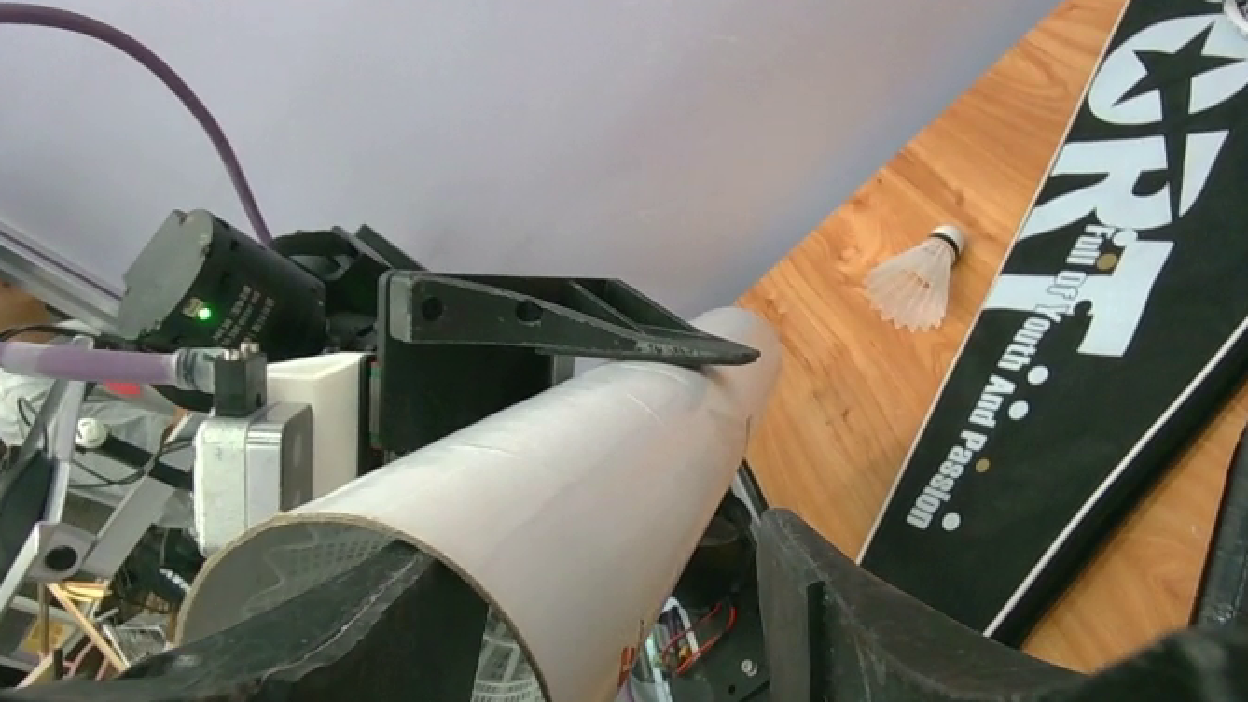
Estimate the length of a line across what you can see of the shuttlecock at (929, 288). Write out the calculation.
Real size ≈ 5.4 cm
Endpoints: (905, 250), (945, 313)
Apparent size = √((945 - 905)² + (313 - 250)²) = 75 px
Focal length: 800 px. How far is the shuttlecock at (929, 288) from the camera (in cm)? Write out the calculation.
Distance from the camera = focal length × real size / apparent size = 800 × 5.4 / 75 = 57.6 cm
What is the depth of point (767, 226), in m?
0.773
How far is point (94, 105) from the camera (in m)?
0.592
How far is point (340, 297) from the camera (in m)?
0.377
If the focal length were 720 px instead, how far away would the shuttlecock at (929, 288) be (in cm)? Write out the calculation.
Distance from the camera = focal length × real size / apparent size = 720 × 5.4 / 75 = 51.8 cm
